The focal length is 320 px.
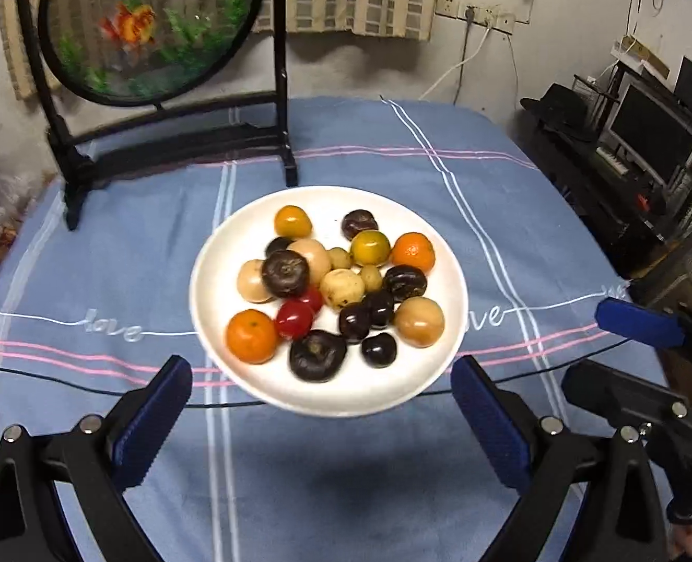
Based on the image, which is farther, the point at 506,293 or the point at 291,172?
the point at 291,172

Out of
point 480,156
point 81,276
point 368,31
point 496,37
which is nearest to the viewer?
point 81,276

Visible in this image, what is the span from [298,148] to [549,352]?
441mm

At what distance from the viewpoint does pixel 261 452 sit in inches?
8.78

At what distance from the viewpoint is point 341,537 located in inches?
7.31

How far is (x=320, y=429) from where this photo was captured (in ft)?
0.79

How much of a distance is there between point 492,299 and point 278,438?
0.829ft

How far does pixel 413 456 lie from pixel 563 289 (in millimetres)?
267

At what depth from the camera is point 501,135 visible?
0.56 m

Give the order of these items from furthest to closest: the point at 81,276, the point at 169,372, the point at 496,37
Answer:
the point at 496,37 → the point at 81,276 → the point at 169,372

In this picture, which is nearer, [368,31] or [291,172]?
[291,172]

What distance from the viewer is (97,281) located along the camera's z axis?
11.29 inches

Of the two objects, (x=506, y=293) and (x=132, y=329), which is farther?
(x=506, y=293)

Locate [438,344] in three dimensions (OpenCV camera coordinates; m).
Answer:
(0.083, 0.057, 0.274)

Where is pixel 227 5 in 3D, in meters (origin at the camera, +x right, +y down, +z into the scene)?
(-0.132, -0.326, 0.255)

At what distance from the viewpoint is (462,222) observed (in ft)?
1.25

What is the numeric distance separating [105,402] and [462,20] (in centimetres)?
132.8

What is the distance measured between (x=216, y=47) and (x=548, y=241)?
0.50 meters

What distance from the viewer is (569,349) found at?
284 mm

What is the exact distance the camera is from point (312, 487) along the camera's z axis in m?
0.21

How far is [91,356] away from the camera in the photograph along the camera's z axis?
23.4cm

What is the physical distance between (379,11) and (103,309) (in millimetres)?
930

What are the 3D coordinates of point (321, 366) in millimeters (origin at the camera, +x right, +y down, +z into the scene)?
(-18, 66, 243)
